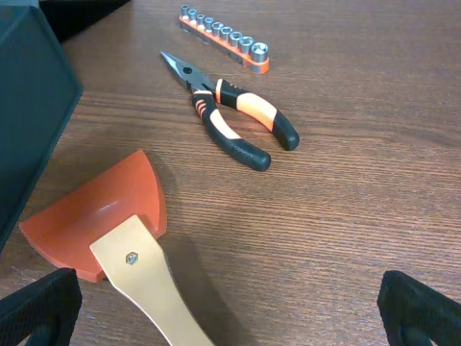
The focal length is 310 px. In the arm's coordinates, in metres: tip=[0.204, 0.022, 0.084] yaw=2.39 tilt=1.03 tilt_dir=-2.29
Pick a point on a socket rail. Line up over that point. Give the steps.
Socket rail: at (224, 37)
Going straight down, the gripper lands at: (235, 330)
Error right in the image ~ -0.011 m
Error up in the image ~ 0.253 m
Image right, in the arm's axes = (cos(yaw), sin(yaw)) = (cos(2.39), sin(2.39)) = (-0.731, 0.683)
Image up, in the arm's axes = (-sin(yaw), cos(yaw)) = (-0.683, -0.731)
Move = error right * image right + error up * image up = -0.011 * (-0.731, 0.683) + 0.253 * (-0.683, -0.731) = (-0.165, -0.192) m
Target = tip + move = (0.204, 0.022) + (-0.165, -0.192) = (0.039, -0.170) m
Length of the move = sqrt((-0.165)**2 + (-0.192)**2) = 0.253 m
Lined up to begin with (within 0.02 m)? 0.253 >= 0.02, so no
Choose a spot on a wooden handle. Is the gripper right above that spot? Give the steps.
Wooden handle: at (117, 241)
Going straight down, the gripper lands at: (235, 330)
Error right in the image ~ -0.071 m
Error up in the image ~ 0.046 m
Image right, in the arm's axes = (cos(yaw), sin(yaw)) = (cos(2.39), sin(2.39)) = (-0.731, 0.683)
Image up, in the arm's axes = (-sin(yaw), cos(yaw)) = (-0.683, -0.731)
Move = error right * image right + error up * image up = -0.071 * (-0.731, 0.683) + 0.046 * (-0.683, -0.731) = (0.020, -0.082) m
Target = tip + move = (0.204, 0.022) + (0.020, -0.082) = (0.224, -0.060) m
Length of the move = sqrt(0.020**2 + (-0.082)**2) = 0.084 m
Lined up (within 0.02 m)? 0.084 >= 0.02, so no
